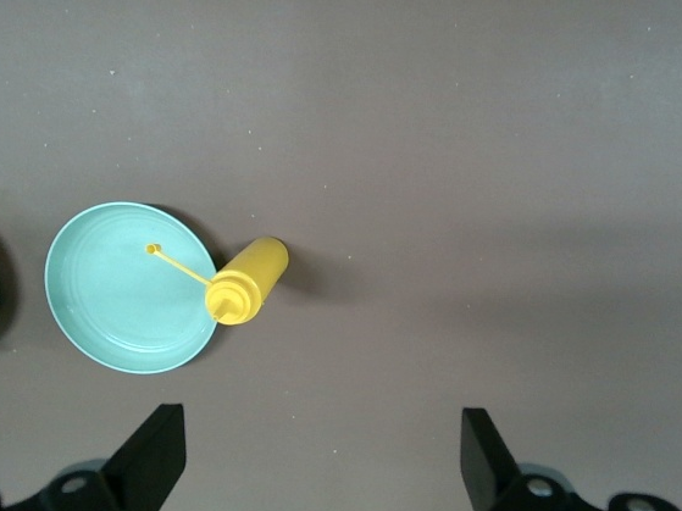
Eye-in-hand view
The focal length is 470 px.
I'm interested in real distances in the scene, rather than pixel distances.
Any idea how far the point at x=636, y=242 is from the point at x=475, y=50?
~26.5 centimeters

depth of the point at x=574, y=264
~50.2 centimeters

The point at x=475, y=50 and the point at x=542, y=393: which is further from the camera?
the point at x=542, y=393

Work out how far the point at x=619, y=376 is from the camera's viewpoint.
~52.8 centimeters

Let me know the depth of the point at x=145, y=183.
~52.3 centimeters

